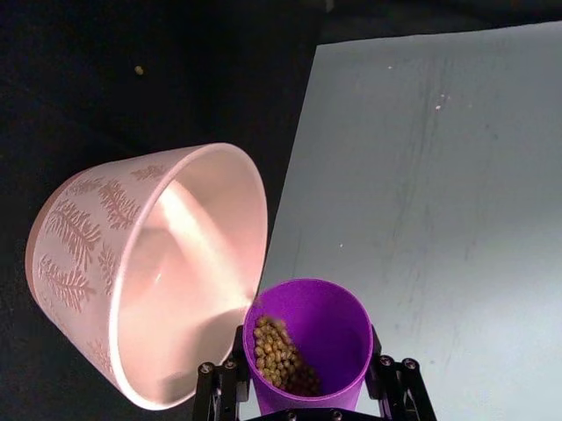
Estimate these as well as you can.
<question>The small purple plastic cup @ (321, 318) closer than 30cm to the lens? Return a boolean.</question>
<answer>True</answer>
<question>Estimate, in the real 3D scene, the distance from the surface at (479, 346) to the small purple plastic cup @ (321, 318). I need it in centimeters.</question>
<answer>59.9</answer>
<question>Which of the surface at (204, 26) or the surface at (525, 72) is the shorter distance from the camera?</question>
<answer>surface at (204, 26)</answer>
